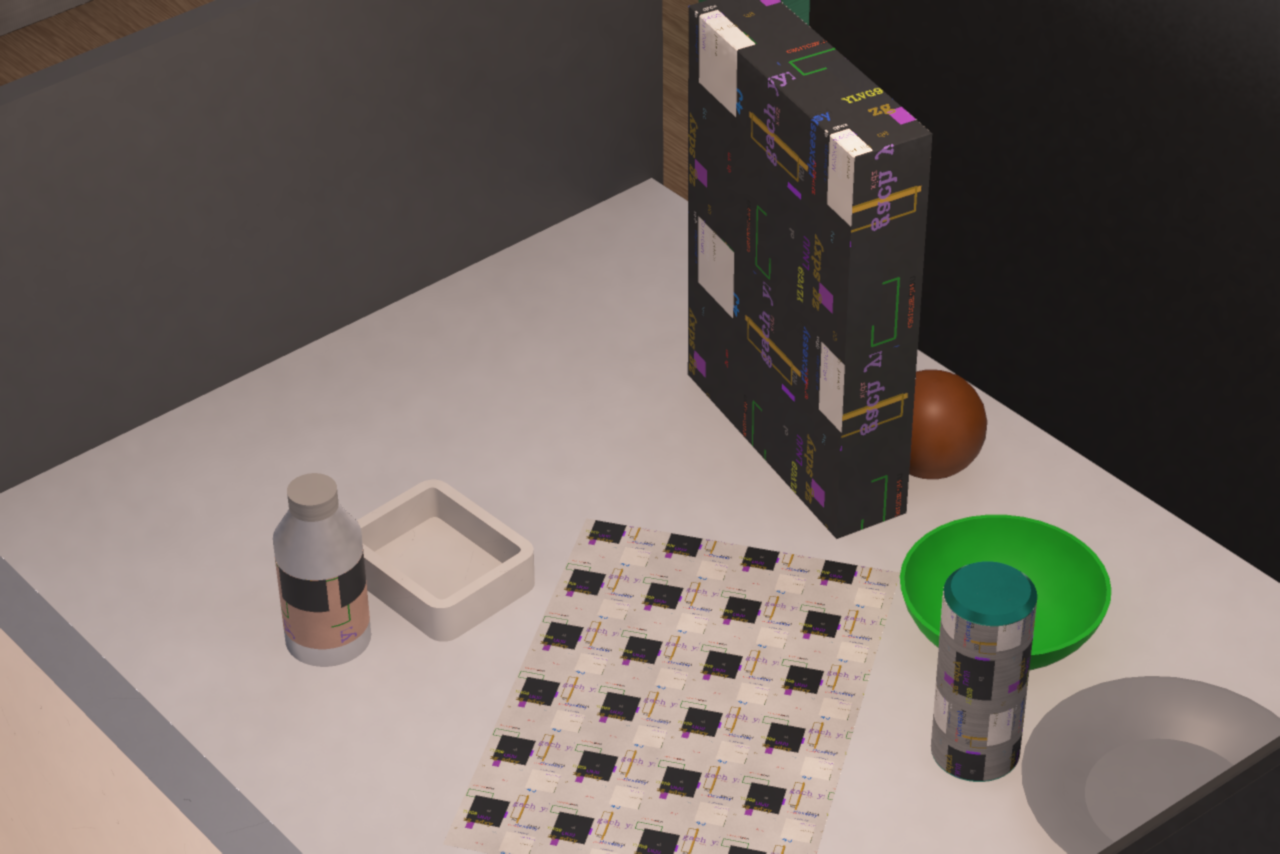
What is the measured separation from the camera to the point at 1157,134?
1934 millimetres

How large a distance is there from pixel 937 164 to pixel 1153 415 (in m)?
0.260

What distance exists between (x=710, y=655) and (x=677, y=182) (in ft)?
5.064

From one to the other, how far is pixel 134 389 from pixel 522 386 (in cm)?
26.6

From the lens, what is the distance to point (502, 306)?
78.46 inches

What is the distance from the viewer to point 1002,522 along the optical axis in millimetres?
1744

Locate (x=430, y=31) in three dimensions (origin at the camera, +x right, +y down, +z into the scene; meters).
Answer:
(-0.144, -0.272, 1.891)

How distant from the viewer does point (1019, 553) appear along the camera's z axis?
5.730 feet

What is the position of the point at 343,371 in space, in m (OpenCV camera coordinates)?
(-0.209, -0.039, 1.935)

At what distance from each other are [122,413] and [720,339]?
0.410 metres

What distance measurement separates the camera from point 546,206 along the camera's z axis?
205.7 cm

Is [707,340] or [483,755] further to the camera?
[707,340]

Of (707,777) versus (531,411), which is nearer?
(707,777)

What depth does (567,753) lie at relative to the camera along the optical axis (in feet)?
5.388

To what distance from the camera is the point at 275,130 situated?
6.039ft

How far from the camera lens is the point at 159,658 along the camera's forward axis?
1710 mm

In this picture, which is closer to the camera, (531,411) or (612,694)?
(612,694)

